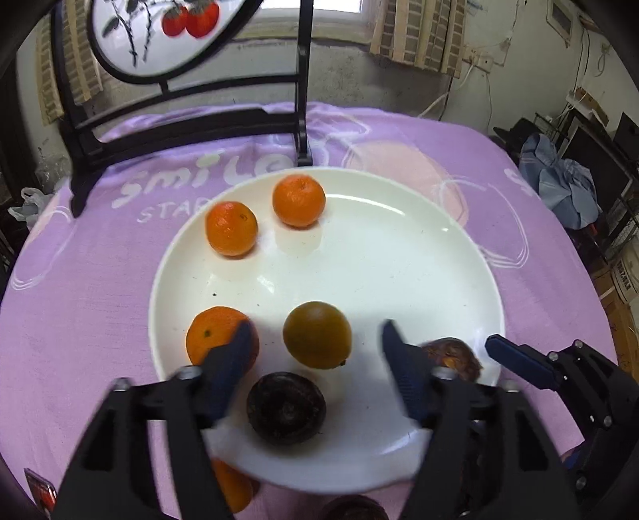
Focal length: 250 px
What distance separates the point at (248, 100) from the camera?
Answer: Roughly 74.5 cm.
From this vantage point, how far off is the point at (420, 350)?
Answer: Roughly 8.9 cm.
How far off is the point at (418, 123) from whoever took this picture?
Answer: Roughly 37.3 cm.
camera to the point at (507, 387) distance pls
Answer: Roughly 6.2 cm.
What's the length of the vector from the point at (248, 100) to the point at (467, 129)?
Answer: Roughly 74.6 cm.
Depth comparison between the point at (190, 109) and the point at (314, 219): which is farther?
Answer: The point at (190, 109).
What's the depth of the point at (467, 129) in this frame?
Answer: Roughly 40.4 cm.
